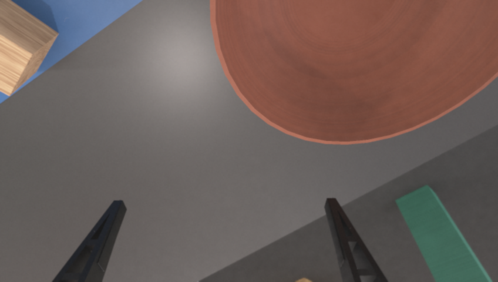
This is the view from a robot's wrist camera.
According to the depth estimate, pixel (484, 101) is 0.288 m from the camera.
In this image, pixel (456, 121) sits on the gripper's right.
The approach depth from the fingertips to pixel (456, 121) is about 0.154 m.
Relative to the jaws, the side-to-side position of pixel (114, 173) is 0.149 m to the left.
